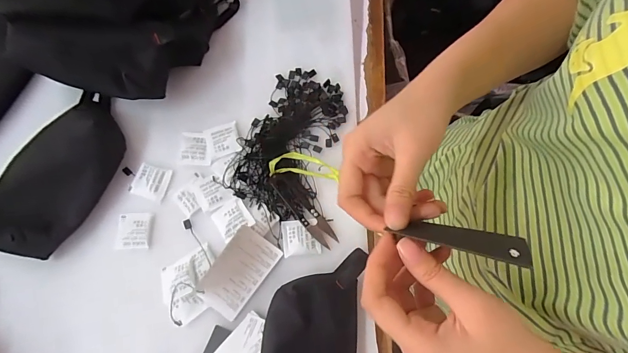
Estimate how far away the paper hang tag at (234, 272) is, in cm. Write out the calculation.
Opposite edges: (264, 237), (210, 307)
Real size ≈ 9.5 cm
Apparent size = sqrt((264 - 210)^2 + (307 - 237)^2) = 88 px
Focal length ≈ 360 px
Distance = focal length * real size / apparent size = 360 * 9.5 / 88 = 38.9 cm
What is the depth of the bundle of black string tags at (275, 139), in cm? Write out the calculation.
Opposite edges: (314, 70), (258, 207)
Real size ≈ 17.2 cm
Apparent size = sqrt((314 - 258)^2 + (207 - 70)^2) = 148 px
Distance = focal length * real size / apparent size = 360 * 17.2 / 148 = 41.8 cm
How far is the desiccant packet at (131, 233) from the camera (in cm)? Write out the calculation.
Opposite edges: (117, 231), (151, 231)
Real size ≈ 3.8 cm
Apparent size = 151 - 117 = 34 px
Distance = focal length * real size / apparent size = 360 * 3.8 / 34 = 40.2 cm
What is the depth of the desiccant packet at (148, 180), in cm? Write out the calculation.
Opposite edges: (134, 176), (168, 188)
Real size ≈ 4.2 cm
Apparent size = sqrt((168 - 134)^2 + (188 - 176)^2) = 36 px
Distance = focal length * real size / apparent size = 360 * 4.2 / 36 = 42.0 cm
